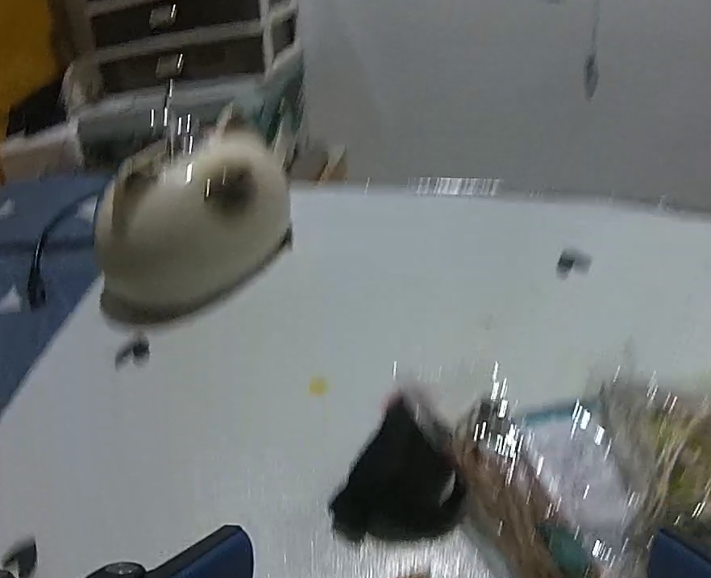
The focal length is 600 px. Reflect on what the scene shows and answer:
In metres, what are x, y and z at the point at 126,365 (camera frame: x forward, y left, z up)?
(0.431, 0.175, -0.052)

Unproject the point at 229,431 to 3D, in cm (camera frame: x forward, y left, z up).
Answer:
(36.7, 8.1, -8.7)

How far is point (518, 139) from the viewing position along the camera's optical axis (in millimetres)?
1148

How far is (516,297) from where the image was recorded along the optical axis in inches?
17.44

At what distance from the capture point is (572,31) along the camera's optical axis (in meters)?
0.995

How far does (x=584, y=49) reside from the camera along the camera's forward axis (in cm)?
101.1

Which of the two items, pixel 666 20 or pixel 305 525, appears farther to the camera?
pixel 666 20

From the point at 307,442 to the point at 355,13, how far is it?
0.962 metres

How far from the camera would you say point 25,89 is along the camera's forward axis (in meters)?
1.084

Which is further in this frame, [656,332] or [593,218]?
[593,218]

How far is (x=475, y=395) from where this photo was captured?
368 millimetres

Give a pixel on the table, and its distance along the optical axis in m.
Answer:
(654, 286), 0.439 m

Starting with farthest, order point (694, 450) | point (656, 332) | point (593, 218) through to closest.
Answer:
point (593, 218)
point (656, 332)
point (694, 450)

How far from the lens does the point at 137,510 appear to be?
0.326 metres

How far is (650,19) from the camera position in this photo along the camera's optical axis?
93.6 cm

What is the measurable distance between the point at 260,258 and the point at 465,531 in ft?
0.956

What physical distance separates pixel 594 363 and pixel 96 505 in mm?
338

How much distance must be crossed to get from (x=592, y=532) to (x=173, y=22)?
972mm
